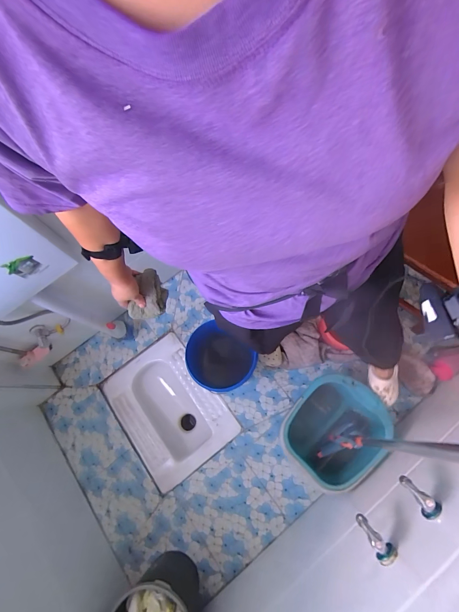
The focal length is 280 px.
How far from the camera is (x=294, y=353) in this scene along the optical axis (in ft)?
3.929

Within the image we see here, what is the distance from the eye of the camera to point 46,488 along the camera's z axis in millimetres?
1170

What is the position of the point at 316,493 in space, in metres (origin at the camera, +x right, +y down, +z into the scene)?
(0.336, 0.726, 1.082)

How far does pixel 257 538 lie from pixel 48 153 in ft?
4.328

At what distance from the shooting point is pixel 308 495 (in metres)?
1.090

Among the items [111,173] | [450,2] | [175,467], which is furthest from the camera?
[175,467]

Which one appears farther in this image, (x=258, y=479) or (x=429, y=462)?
(x=258, y=479)

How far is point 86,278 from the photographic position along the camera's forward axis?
108.7cm

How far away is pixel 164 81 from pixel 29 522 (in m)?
1.480

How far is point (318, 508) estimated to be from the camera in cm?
101.7

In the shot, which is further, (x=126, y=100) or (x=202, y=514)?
(x=202, y=514)

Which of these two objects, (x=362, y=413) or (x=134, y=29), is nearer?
(x=134, y=29)

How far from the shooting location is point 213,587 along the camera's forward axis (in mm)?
1016

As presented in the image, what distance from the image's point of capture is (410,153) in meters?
0.175

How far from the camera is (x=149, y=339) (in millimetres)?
1310

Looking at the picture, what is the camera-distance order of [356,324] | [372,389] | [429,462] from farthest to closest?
[372,389] → [429,462] → [356,324]

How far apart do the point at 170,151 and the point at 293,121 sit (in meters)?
0.075

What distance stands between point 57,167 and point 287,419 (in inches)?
40.46

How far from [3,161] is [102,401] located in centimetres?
122.7

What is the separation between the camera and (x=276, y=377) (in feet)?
4.063

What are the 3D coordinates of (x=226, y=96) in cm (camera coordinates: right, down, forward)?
(-0.1, -11.4, 15.2)

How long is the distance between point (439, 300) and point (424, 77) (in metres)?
0.238

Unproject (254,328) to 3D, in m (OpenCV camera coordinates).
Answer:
(0.047, 0.042, 0.525)
